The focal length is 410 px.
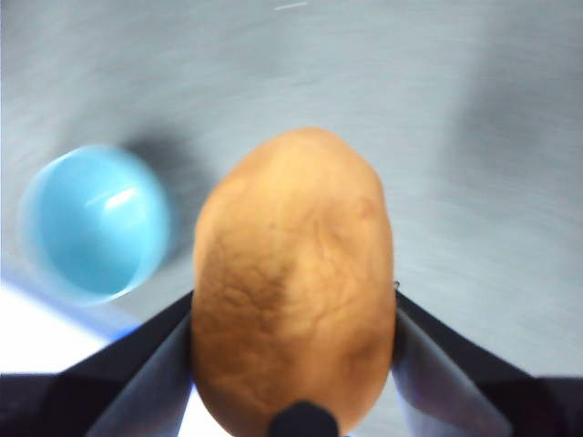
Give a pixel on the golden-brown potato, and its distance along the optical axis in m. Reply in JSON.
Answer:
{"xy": [292, 281], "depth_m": 0.085}

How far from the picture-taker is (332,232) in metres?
0.091

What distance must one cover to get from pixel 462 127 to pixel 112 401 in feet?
0.980

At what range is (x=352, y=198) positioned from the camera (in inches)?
3.77

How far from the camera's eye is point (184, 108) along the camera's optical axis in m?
0.363

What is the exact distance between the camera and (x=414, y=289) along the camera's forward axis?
12.52 inches

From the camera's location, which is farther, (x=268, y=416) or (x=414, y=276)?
(x=414, y=276)

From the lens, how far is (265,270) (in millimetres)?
87

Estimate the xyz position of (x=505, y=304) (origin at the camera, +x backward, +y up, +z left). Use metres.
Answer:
(-0.303, -0.064, -0.151)

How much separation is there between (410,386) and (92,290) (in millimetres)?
311

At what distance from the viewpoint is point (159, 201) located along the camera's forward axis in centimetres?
35.0

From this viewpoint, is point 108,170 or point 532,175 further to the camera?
point 108,170

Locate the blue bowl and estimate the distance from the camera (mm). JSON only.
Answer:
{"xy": [97, 221], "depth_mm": 377}

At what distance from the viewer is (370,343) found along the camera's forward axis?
9.2 cm

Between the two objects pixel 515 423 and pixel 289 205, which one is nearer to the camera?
pixel 515 423

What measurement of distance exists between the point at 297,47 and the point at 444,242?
19.5 cm

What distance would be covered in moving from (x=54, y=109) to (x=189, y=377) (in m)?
0.384

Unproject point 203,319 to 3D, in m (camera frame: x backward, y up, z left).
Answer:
(-0.096, -0.024, 0.022)

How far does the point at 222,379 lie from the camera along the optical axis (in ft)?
0.296
